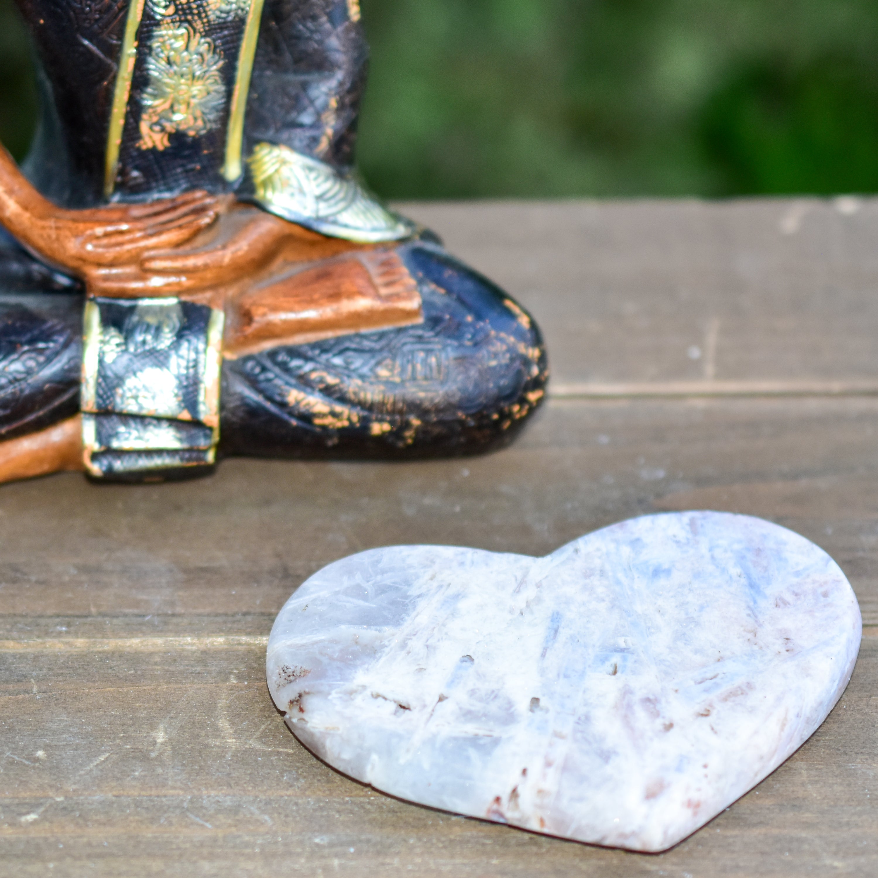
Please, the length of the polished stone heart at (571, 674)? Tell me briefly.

I make the polished stone heart at (571, 674) about 9.5 centimeters.

